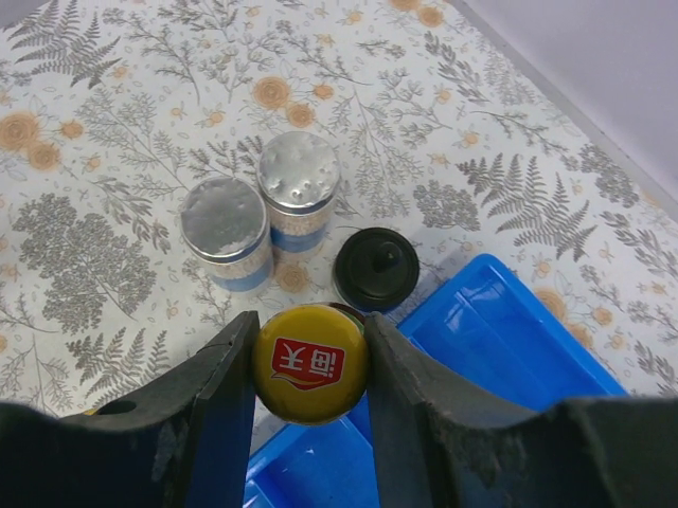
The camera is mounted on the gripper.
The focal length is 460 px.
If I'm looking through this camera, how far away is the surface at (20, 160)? 44.0 cm
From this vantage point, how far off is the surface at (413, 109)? 50.3 cm
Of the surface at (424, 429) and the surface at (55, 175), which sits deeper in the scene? the surface at (55, 175)
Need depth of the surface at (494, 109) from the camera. 51.5 cm
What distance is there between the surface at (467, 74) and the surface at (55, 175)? 45.1 cm
